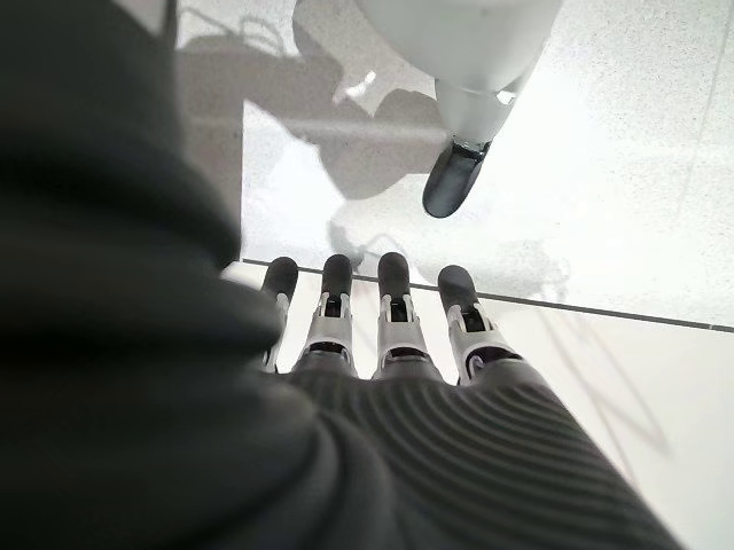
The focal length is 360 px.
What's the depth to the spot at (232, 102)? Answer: Around 612 millimetres.
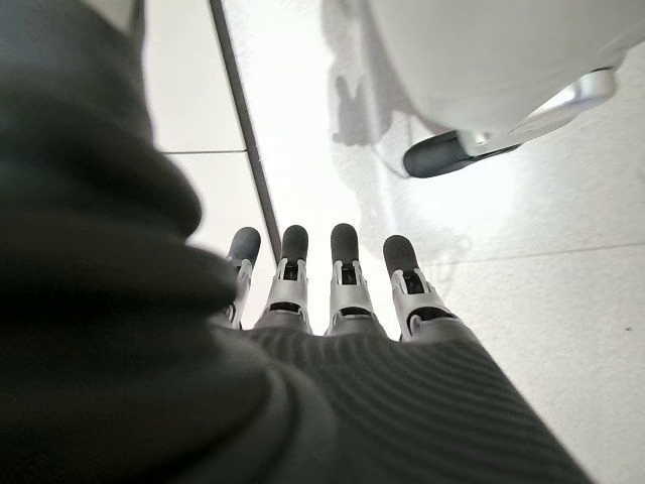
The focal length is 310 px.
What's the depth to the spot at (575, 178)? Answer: Around 508 millimetres.
